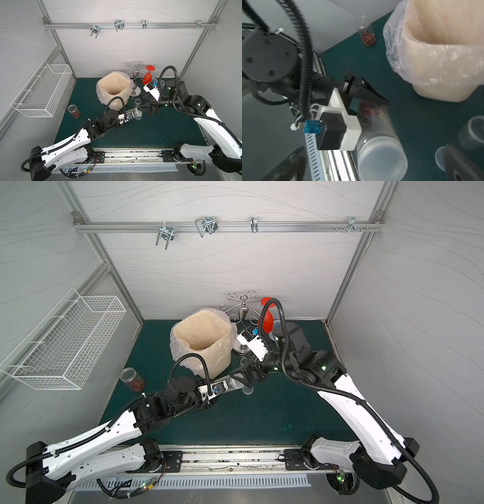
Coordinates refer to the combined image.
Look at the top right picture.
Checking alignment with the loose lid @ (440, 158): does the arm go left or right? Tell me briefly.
Relative to the end effector, the loose lid @ (440, 158) falls on the right.
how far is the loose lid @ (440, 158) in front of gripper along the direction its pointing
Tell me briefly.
The approach depth from the fingertips to the loose lid @ (440, 158) is about 0.191 m.
